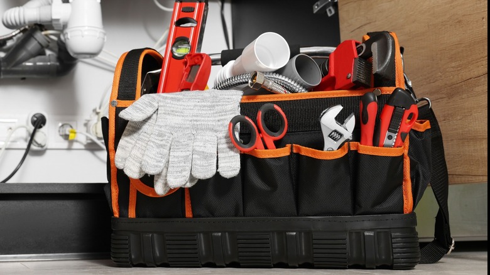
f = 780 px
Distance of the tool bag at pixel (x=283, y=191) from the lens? Approximately 1050 mm.
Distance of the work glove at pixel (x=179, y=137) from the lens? Approximately 1061 mm.
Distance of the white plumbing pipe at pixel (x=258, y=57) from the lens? Approximately 1142 mm.
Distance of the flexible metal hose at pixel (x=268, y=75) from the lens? Approximately 1119 mm.
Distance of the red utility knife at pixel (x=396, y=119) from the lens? Approximately 1003 mm.
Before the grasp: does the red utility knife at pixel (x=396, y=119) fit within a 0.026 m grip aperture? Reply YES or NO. NO.
